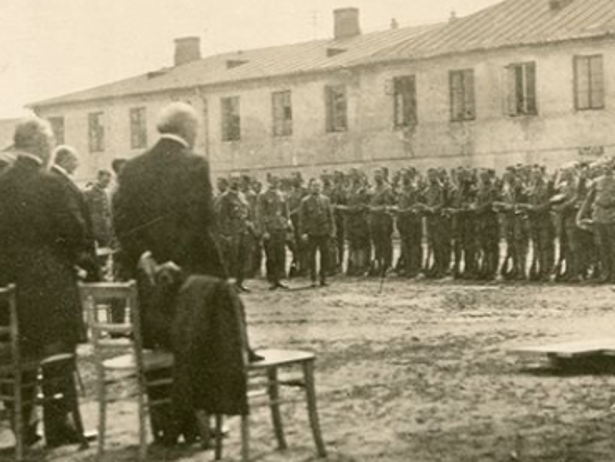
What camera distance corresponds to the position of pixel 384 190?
23780 millimetres

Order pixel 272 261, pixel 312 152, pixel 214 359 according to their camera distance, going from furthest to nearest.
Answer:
pixel 312 152 → pixel 272 261 → pixel 214 359

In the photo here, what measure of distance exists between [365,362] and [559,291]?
25.0ft

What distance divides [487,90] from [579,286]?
16673 millimetres

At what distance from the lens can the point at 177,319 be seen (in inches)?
277

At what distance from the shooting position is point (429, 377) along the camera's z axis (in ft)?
32.7

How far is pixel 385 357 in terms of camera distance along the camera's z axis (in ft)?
37.4

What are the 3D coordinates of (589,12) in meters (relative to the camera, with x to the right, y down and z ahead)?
(6.95, -5.38, 33.37)

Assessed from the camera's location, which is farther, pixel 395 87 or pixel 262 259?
pixel 395 87

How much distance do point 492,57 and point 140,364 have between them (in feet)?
93.2

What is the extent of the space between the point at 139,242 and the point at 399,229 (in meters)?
15.8

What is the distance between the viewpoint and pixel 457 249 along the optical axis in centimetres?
2211

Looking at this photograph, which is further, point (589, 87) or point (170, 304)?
point (589, 87)

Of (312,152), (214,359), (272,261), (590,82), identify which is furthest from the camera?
(312,152)

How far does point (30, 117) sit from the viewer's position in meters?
7.77

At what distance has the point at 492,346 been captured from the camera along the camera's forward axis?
1197cm

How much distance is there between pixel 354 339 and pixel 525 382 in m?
3.74

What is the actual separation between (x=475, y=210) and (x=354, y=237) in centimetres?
291

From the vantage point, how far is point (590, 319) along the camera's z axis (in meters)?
14.1

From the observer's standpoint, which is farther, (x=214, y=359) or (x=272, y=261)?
(x=272, y=261)

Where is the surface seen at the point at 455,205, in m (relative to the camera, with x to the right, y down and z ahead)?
(2.43, -0.41, 22.23)

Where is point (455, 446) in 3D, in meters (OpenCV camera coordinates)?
(0.78, 1.13, 7.18)

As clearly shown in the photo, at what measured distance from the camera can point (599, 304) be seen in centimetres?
1578
